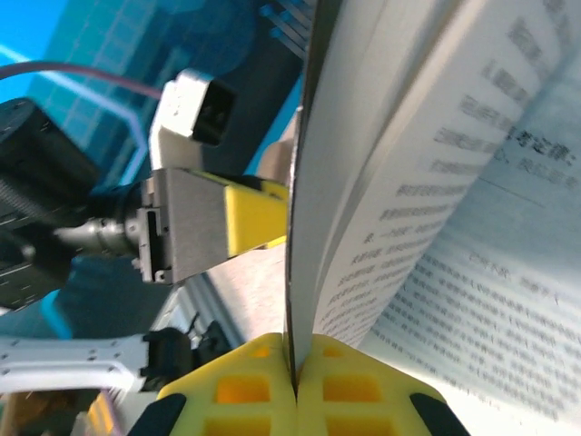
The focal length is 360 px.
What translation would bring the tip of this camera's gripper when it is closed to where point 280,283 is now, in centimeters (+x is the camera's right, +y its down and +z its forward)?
(-1.9, 6.5, 47.8)

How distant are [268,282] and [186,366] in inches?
7.01

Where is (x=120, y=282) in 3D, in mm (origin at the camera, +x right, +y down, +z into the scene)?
(-377, 133, 777)

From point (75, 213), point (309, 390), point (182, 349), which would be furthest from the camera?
point (182, 349)

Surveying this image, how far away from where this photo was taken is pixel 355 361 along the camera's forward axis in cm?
7.5

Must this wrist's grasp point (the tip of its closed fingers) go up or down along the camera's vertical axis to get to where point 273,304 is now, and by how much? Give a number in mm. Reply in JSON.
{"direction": "down", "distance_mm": 98}

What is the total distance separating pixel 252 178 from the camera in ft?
0.99

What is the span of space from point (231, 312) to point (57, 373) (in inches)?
10.98

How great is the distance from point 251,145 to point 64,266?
568mm

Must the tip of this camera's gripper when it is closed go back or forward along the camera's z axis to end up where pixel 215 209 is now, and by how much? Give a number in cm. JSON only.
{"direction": "forward", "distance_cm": 8.2}

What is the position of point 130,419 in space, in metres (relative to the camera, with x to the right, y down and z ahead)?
(-0.333, 0.406, 0.724)

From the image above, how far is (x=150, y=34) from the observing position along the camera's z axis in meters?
0.62

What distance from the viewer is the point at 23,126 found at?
0.20m

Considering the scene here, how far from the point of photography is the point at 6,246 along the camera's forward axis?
0.24 meters

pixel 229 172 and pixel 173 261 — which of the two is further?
pixel 229 172

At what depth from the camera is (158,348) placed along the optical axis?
1.637 ft

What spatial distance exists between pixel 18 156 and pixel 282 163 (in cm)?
48.5

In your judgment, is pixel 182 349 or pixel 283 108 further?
pixel 283 108

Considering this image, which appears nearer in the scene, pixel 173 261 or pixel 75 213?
pixel 173 261

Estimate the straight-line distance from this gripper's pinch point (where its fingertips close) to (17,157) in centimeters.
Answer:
20.2

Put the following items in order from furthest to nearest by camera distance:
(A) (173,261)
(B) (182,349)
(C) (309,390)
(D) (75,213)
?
(B) (182,349), (D) (75,213), (A) (173,261), (C) (309,390)

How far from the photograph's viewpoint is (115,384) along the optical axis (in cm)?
46.5

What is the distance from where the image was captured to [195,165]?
253mm

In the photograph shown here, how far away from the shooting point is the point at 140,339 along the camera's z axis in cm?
49.7

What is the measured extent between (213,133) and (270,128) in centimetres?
56.8

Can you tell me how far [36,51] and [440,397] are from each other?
0.72 metres

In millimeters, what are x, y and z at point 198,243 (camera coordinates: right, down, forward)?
(-47, 11, 179)
